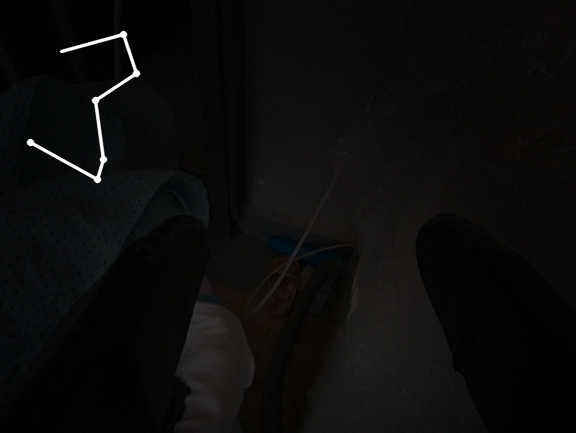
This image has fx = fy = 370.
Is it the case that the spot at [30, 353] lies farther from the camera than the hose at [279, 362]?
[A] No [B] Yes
[A]
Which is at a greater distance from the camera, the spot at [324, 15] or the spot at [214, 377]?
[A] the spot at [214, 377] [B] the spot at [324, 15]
[B]
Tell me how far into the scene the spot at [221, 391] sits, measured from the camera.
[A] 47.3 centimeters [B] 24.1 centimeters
[B]
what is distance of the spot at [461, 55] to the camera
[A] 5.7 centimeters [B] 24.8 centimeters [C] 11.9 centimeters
[C]
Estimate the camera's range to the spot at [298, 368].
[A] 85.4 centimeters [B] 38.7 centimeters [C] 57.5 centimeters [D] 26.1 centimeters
[A]
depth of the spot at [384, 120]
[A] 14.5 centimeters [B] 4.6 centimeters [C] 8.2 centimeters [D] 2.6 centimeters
[A]
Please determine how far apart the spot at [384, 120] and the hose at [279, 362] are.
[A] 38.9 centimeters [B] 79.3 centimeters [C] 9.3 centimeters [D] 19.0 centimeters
[B]
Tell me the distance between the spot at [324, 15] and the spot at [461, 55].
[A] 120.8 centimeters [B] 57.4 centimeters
[B]
